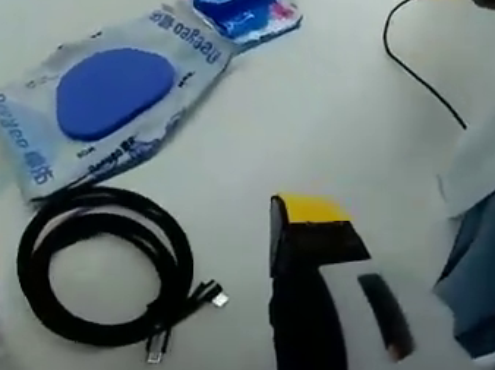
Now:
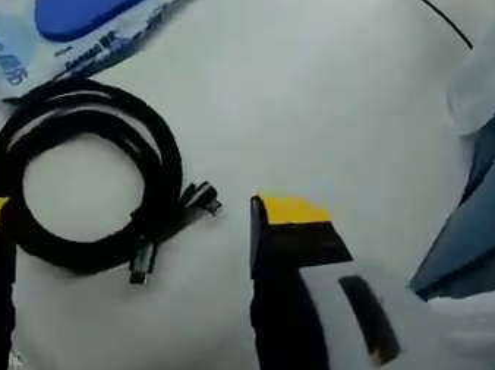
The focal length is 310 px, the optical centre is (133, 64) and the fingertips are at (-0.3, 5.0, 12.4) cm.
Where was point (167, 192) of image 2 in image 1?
[180, 288]
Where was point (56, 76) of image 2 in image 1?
[79, 178]
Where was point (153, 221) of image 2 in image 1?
[167, 315]
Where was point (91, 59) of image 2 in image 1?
[113, 163]
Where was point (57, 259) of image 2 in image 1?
[80, 337]
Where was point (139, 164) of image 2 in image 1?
[155, 262]
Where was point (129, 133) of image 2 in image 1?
[146, 235]
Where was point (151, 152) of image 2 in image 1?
[166, 253]
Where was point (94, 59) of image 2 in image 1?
[115, 163]
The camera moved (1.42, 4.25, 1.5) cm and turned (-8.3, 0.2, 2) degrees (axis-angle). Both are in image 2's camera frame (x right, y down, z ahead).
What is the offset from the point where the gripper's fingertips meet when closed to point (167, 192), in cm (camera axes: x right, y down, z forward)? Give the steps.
Same point in image 1: (180, 288)
Lens distortion: too large to triangulate
Depth ~ 14.6 cm
Right of the camera ~ 1.7 cm
Down from the camera ~ 6.5 cm
Offset = (right, down, depth) - fingertips = (1.7, 6.5, 14.6) - (-0.3, 5.0, 12.4) = (2.0, 1.5, 2.2) cm
If I closed now, would that point be between the fingertips? no
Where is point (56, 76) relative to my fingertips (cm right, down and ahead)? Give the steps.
Same point in image 1: (79, 178)
Lens distortion: too large to triangulate
Depth ~ 19.5 cm
Right of the camera ~ -5.0 cm
Down from the camera ~ 0.8 cm
Offset = (right, down, depth) - fingertips = (-5.0, 0.8, 19.5) - (-0.3, 5.0, 12.4) = (-4.7, -4.2, 7.1) cm
If I closed now, would that point be between the fingertips? no
